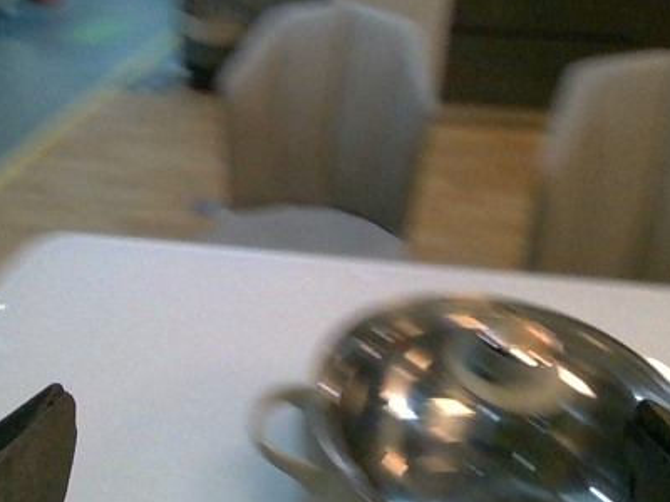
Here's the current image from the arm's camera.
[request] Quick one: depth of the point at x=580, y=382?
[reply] 44.4 cm
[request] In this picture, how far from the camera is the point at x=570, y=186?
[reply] 117.1 cm
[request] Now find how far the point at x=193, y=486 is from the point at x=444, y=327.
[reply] 24.3 cm
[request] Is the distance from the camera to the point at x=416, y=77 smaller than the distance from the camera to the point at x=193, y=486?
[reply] no
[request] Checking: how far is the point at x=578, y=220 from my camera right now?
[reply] 121.0 cm
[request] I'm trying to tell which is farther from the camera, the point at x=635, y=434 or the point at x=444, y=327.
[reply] the point at x=444, y=327
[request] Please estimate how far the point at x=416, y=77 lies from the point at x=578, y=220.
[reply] 43.8 cm
